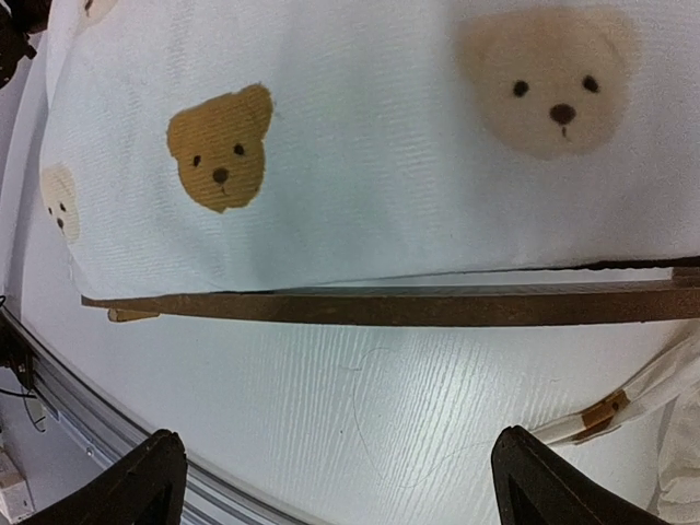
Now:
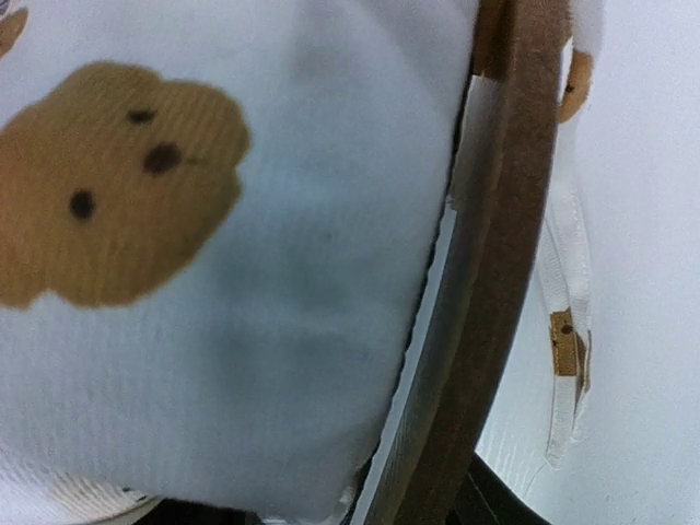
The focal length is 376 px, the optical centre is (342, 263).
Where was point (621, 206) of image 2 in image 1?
out of view
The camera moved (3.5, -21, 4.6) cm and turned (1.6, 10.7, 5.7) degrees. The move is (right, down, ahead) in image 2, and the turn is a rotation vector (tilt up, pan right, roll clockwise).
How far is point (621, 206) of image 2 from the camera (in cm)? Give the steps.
Same point in image 1: out of view, so can't triangulate
Depth by eye: about 14.7 cm
